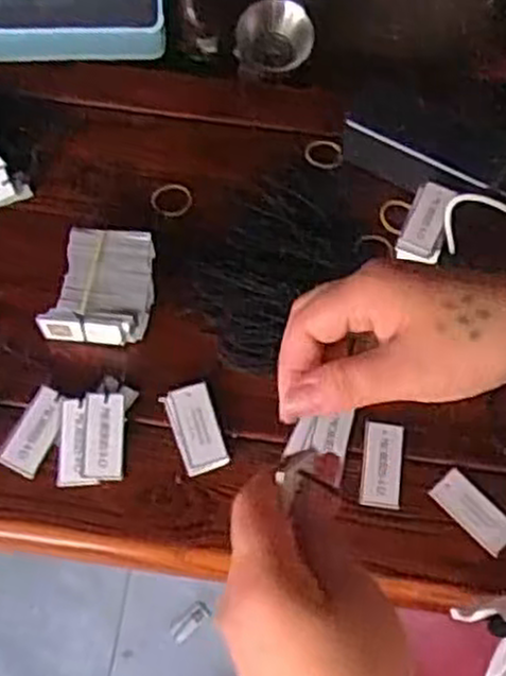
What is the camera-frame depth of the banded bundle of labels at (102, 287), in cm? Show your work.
Opposite edges: (95, 229), (95, 345)
Real span parallel to the image plane: about 8.4 cm
Span in pixels = 345 - 229 = 116 px
Focal length: about 820 px
Depth = focal length * real span / span in pixels = 820 * 8.4 / 116 = 59.4 cm
